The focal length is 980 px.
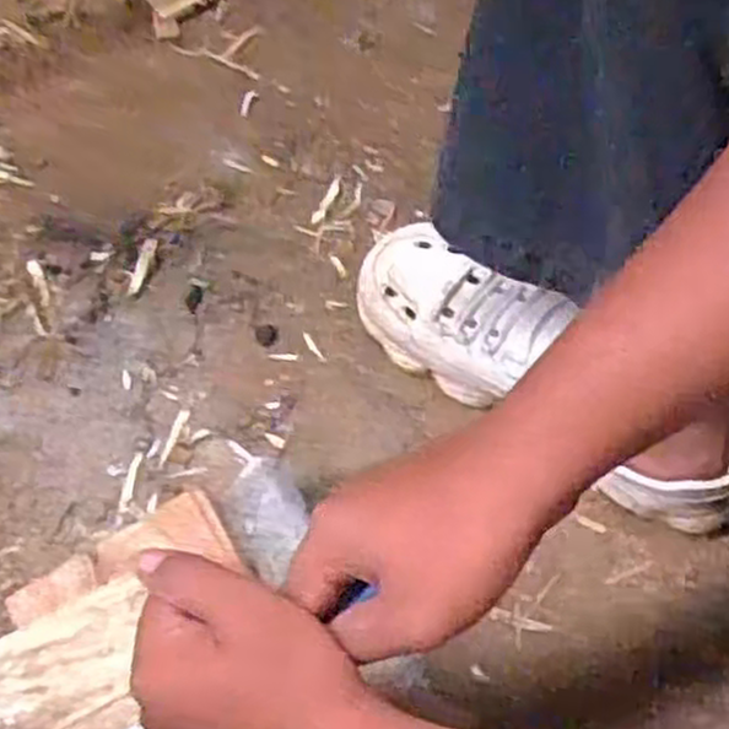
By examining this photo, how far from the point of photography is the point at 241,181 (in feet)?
2.364

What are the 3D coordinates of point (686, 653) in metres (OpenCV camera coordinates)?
(0.206, 0.185, 0.610)

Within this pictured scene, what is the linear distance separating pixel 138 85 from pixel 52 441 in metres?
0.275

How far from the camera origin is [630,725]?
595 mm

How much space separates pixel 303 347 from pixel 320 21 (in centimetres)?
26.7

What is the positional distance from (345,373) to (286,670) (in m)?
0.319

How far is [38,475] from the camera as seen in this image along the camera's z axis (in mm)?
679

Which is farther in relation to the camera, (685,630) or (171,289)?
(171,289)

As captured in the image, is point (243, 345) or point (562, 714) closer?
point (562, 714)

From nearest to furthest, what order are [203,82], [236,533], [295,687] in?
[295,687] → [236,533] → [203,82]

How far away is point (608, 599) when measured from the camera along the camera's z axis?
62.0 cm

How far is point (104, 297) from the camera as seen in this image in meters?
0.705

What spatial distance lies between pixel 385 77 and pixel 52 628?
46.5cm

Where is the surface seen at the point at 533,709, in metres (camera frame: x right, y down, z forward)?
(0.105, 0.215, 0.602)

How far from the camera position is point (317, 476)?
65.8 centimetres

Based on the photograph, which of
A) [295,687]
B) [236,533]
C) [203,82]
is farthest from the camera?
[203,82]

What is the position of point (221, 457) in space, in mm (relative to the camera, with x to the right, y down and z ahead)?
(-95, 62, 667)

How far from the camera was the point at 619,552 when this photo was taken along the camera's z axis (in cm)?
62.6

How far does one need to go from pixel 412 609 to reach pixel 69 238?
0.462 meters

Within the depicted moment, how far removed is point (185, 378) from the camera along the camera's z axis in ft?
2.248

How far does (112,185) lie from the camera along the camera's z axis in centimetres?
73.2

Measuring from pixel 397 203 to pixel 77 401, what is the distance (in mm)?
263
